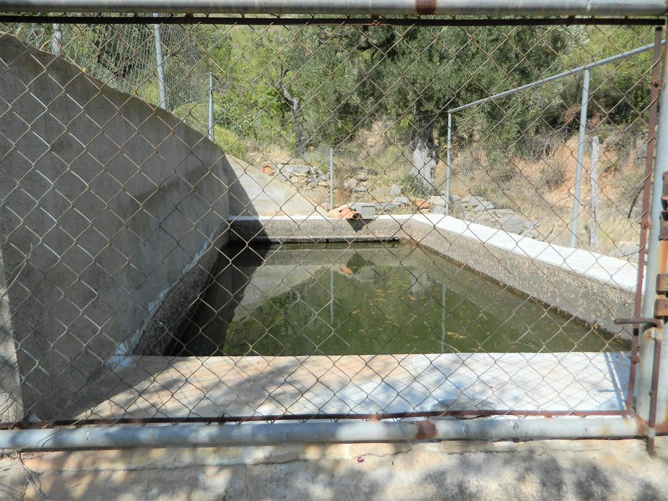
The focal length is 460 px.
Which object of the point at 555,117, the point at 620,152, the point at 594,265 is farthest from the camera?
the point at 555,117

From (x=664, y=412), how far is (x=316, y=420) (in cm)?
106

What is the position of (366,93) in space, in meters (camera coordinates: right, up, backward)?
(0.74, 3.57, -10.48)

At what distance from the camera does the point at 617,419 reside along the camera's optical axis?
4.69ft

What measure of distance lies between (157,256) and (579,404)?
2616 millimetres

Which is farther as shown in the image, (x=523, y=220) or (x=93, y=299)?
(x=523, y=220)

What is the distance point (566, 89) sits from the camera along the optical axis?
11.9m

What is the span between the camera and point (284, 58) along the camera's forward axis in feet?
37.8

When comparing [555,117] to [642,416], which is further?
[555,117]

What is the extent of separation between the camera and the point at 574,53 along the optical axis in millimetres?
11586

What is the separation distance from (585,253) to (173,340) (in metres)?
3.65

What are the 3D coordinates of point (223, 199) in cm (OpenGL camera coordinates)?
(-194, 90, -807)

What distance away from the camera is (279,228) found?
318 inches

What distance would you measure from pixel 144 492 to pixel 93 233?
1.16 metres

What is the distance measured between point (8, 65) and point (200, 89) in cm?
539

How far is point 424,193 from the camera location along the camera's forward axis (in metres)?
10.1

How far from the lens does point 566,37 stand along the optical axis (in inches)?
369

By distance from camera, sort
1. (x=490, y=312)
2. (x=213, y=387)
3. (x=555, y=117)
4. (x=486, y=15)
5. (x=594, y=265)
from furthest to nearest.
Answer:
(x=555, y=117), (x=490, y=312), (x=594, y=265), (x=213, y=387), (x=486, y=15)

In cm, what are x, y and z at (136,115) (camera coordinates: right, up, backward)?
(-124, 85, -290)

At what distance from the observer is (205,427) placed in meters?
1.39

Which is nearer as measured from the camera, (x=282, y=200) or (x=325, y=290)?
(x=325, y=290)

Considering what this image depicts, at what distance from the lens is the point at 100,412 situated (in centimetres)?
163

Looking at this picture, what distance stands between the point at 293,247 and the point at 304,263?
1.31 m
